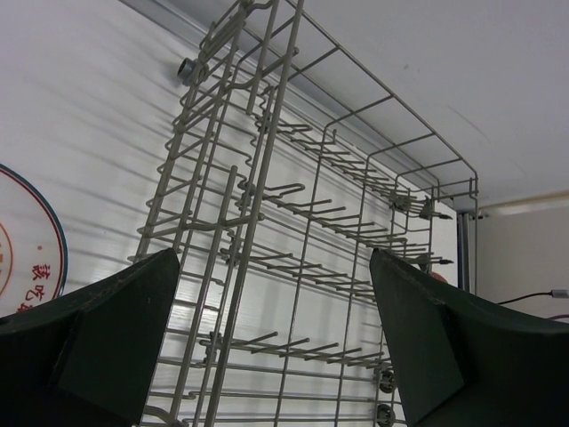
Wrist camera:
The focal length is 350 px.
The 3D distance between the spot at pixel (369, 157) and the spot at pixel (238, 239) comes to 13 in.
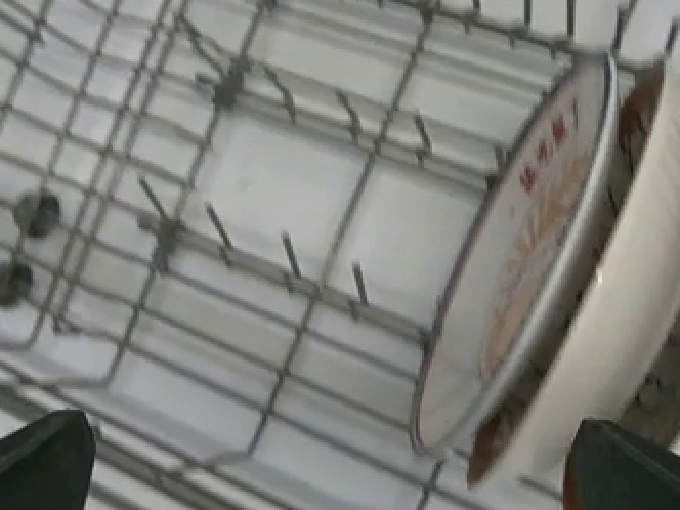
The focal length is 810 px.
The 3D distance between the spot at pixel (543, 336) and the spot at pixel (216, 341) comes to 11 in.
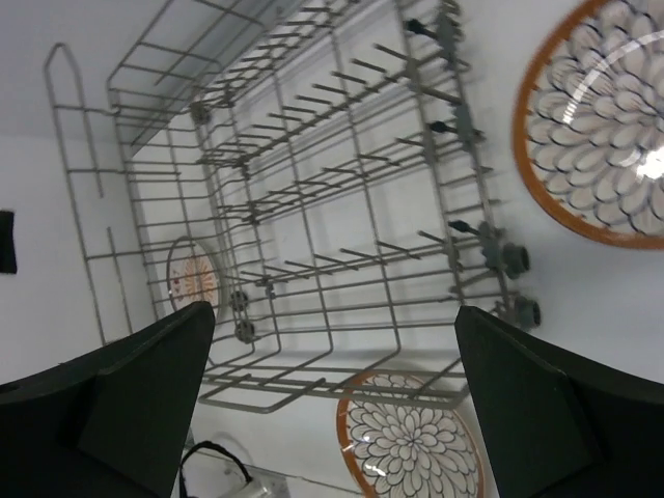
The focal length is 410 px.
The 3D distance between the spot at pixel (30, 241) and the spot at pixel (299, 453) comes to 29 in.
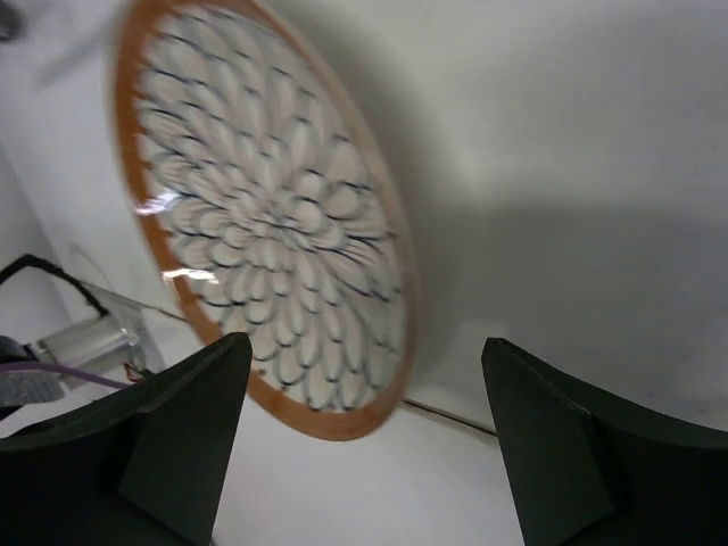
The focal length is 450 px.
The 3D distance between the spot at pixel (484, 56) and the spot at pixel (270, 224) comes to 5 in.
